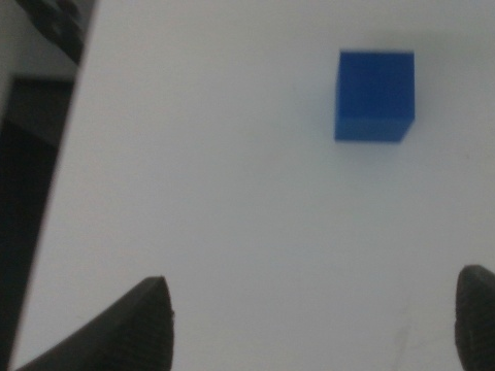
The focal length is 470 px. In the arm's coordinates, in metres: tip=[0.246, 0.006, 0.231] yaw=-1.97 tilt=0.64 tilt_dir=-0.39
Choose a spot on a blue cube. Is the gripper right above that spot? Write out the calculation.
Blue cube: pixel (374, 95)
Going straight down, the gripper lands at: (320, 306)
Gap right in the picture ~ 0.042 m
Gap up in the picture ~ 0.129 m
Picture right, in the arm's axes = (cos(yaw), sin(yaw)) = (cos(-1.97), sin(-1.97)) = (-0.389, -0.921)
Picture up, in the arm's axes = (-sin(yaw), cos(yaw)) = (0.921, -0.389)
Move = gap right * picture right + gap up * picture up = 0.042 * (-0.389, -0.921) + 0.129 * (0.921, -0.389) = (0.102, -0.089) m
Target = tip + move = (0.246, 0.006) + (0.102, -0.089) = (0.348, -0.083) m
Length of the move = sqrt(0.102**2 + (-0.089)**2) = 0.135 m
Lined up (within 0.02 m)? 0.135 >= 0.02, so no
